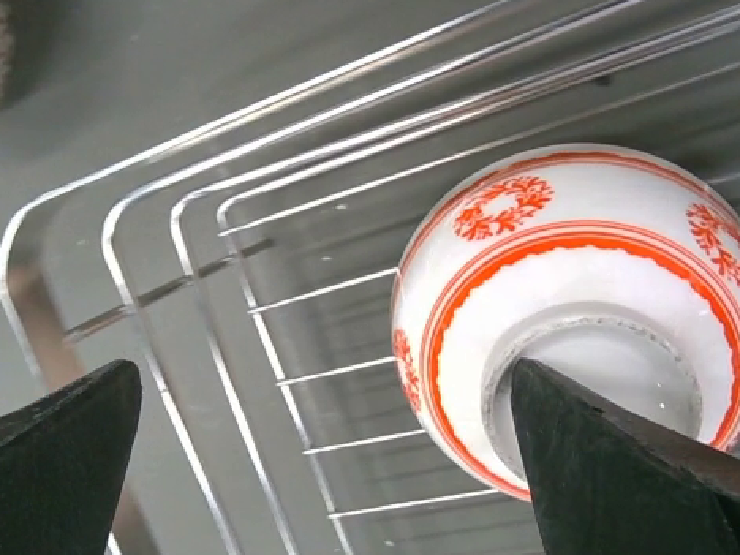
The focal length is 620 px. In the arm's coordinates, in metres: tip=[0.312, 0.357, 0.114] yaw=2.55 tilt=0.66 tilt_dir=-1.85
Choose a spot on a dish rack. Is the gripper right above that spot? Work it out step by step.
Dish rack: pixel (282, 207)
Going straight down, the gripper lands at: (385, 285)
Gap right in the image ≈ -0.042 m
Gap up in the image ≈ 0.028 m
Image right, in the arm's axes = (cos(yaw), sin(yaw)) = (cos(2.55), sin(2.55)) = (-0.830, 0.558)
Image up, in the arm's axes = (-sin(yaw), cos(yaw)) = (-0.558, -0.830)
Move = gap right * image right + gap up * image up = -0.042 * (-0.830, 0.558) + 0.028 * (-0.558, -0.830) = (0.019, -0.047) m
Target = tip + move = (0.312, 0.357) + (0.019, -0.047) = (0.331, 0.310) m
Length of the move = sqrt(0.019^2 + (-0.047)^2) = 0.051 m
Lined up (within 0.02 m)? 0.051 >= 0.02, so no
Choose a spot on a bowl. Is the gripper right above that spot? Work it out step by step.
Bowl: pixel (590, 261)
Going straight down, the gripper lands at: (385, 285)
Gap right in the image ≈ 0.058 m
Gap up in the image ≈ 0.030 m
Image right, in the arm's axes = (cos(yaw), sin(yaw)) = (cos(2.55), sin(2.55)) = (-0.830, 0.558)
Image up, in the arm's axes = (-sin(yaw), cos(yaw)) = (-0.558, -0.830)
Move = gap right * image right + gap up * image up = 0.058 * (-0.830, 0.558) + 0.030 * (-0.558, -0.830) = (-0.065, 0.007) m
Target = tip + move = (0.312, 0.357) + (-0.065, 0.007) = (0.247, 0.364) m
Length of the move = sqrt((-0.065)^2 + 0.007^2) = 0.065 m
Lined up (within 0.02 m)? 0.065 >= 0.02, so no
